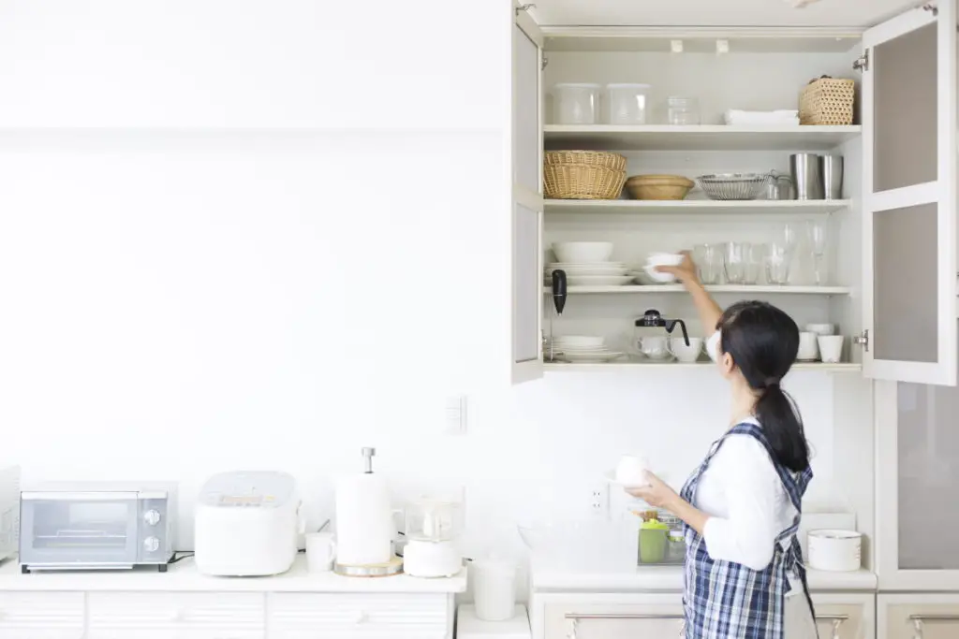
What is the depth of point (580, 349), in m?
2.83
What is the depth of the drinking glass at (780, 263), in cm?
284.4
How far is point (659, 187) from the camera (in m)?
2.87
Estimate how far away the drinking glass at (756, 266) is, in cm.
293.0
